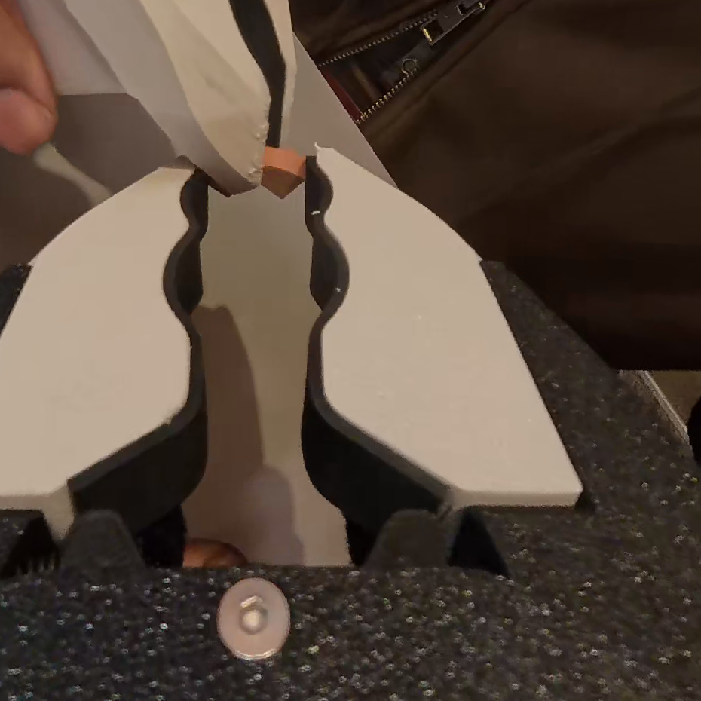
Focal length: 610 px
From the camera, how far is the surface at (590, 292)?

Approximately 11.3 in.

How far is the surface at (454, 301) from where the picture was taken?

Approximately 3.6 in.

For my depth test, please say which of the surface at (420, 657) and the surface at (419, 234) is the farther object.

The surface at (419, 234).

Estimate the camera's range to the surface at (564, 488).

Approximately 2.9 in.

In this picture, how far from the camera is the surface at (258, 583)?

Approximately 2.3 in.

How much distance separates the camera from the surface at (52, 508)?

Approximately 2.5 in.

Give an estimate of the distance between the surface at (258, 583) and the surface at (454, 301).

Approximately 1.9 in.

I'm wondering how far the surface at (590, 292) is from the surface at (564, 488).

Approximately 9.2 in.

